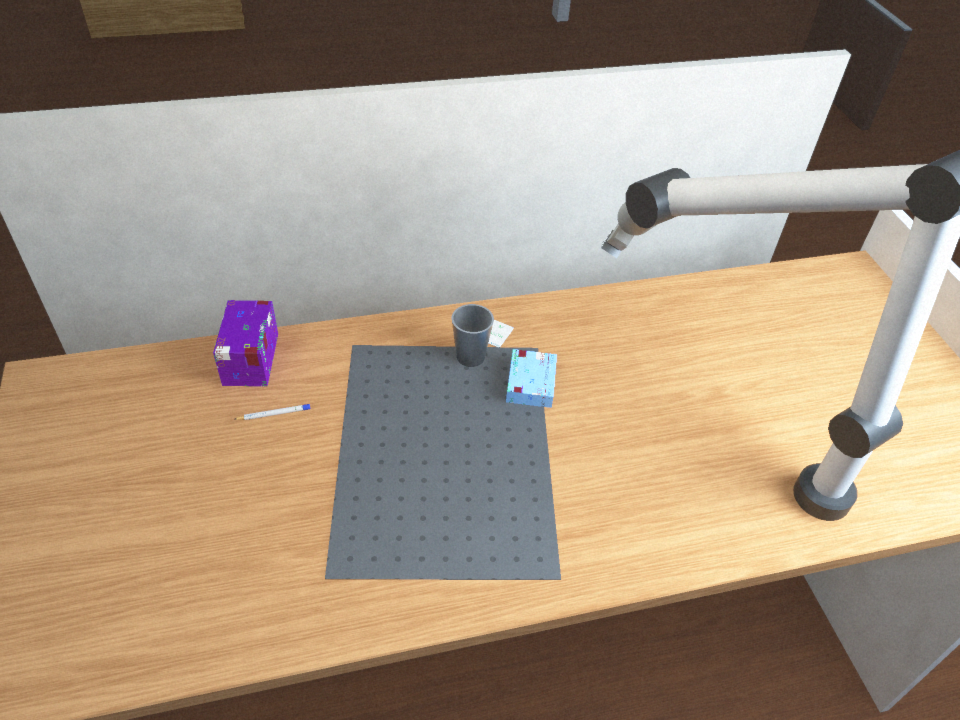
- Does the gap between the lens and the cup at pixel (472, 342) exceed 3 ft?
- Yep.
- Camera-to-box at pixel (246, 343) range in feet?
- The camera is separated from the box at pixel (246, 343) by 4.0 ft.
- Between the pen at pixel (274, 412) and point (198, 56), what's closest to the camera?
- Depth-wise, of the pen at pixel (274, 412) and point (198, 56), the nearer is the pen at pixel (274, 412).
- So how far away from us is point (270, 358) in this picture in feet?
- The depth at point (270, 358) is 4.2 ft.
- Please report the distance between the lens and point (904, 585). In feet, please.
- Point (904, 585) sits 5.2 ft from the camera.
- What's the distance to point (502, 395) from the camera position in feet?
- Point (502, 395) is at a depth of 4.2 ft.
